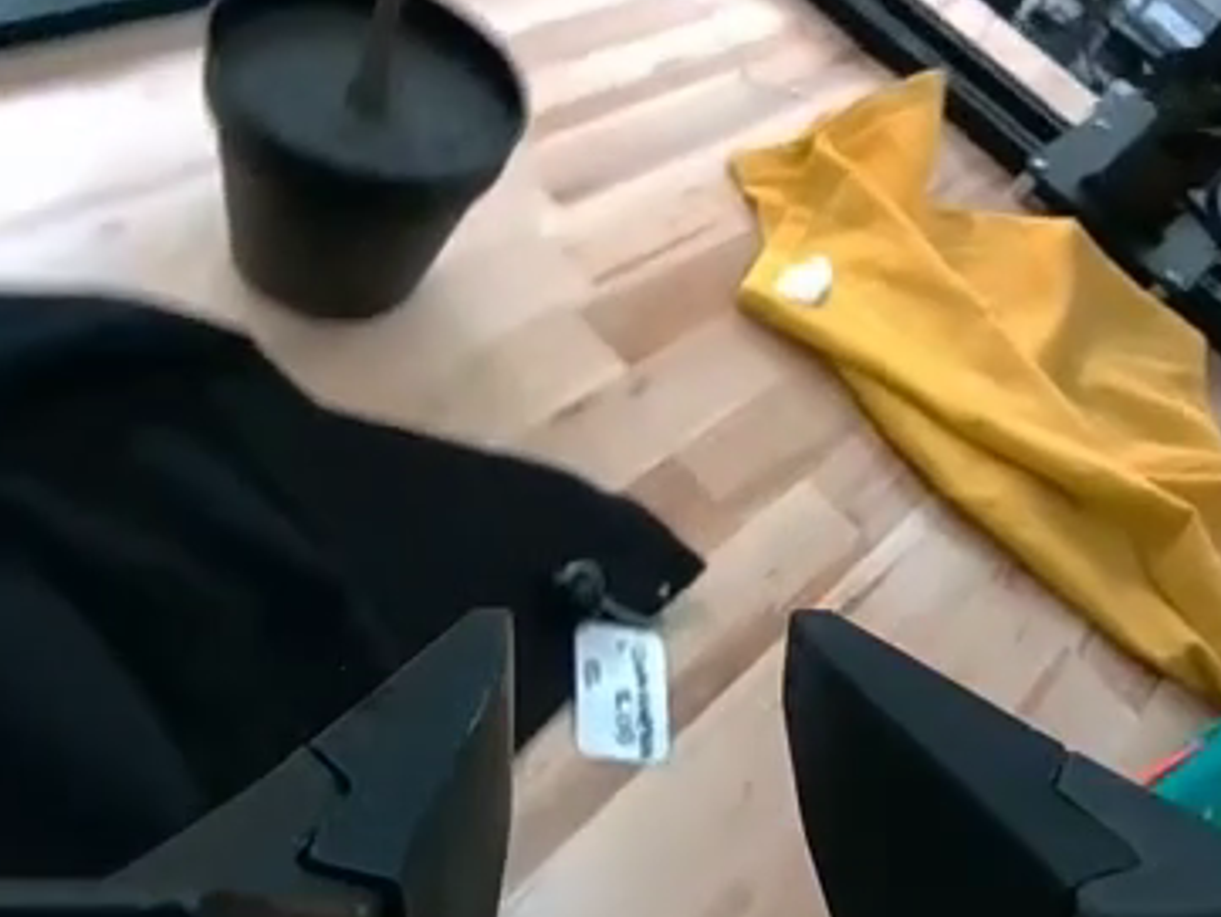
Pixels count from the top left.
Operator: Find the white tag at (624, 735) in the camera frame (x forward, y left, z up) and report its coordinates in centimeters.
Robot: 39.4, -2.0, -9.3
